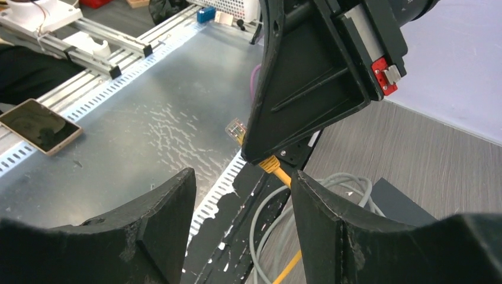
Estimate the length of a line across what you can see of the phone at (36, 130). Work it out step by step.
True size ≈ 8.2 cm
Edges: (29, 143), (50, 110)
Apparent size = √((50 - 29)² + (143 - 110)²) = 39 px
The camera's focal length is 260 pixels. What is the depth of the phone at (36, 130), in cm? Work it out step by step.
Depth = focal length · true size / apparent size = 260 · 8.2 / 39 = 54.7 cm
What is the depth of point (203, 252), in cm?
40.9
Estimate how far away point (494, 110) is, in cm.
62.1
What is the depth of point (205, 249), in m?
0.412
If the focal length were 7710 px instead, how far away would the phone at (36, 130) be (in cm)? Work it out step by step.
Depth = focal length · true size / apparent size = 7710 · 8.2 / 39 = 1621.1 cm
